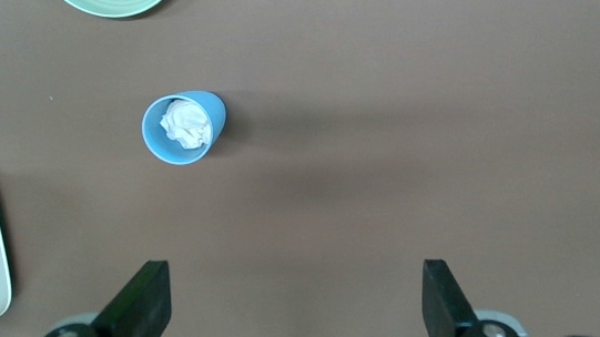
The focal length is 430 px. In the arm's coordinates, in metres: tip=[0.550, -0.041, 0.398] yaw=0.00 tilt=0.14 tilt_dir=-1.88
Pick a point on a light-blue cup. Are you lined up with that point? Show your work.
Light-blue cup: pixel (168, 149)
Going straight down, the gripper lands at: (330, 87)
Gap right in the image ~ -0.188 m
Gap up in the image ~ -0.057 m
Image right, in the arm's axes = (cos(yaw), sin(yaw)) = (cos(0.00), sin(0.00)) = (1.000, 0.000)
Image up, in the arm's axes = (-sin(yaw), cos(yaw)) = (0.000, 1.000)
Move = gap right * image right + gap up * image up = -0.188 * (1.000, 0.000) + (-0.057) * (0.000, 1.000) = (-0.188, -0.057) m
New position = tip + move = (0.550, -0.041) + (-0.188, -0.057) = (0.362, -0.098) m
Length of the move = sqrt((-0.188)**2 + (-0.057)**2) = 0.196 m
Lined up (within 0.02 m)? 0.196 >= 0.02, so no
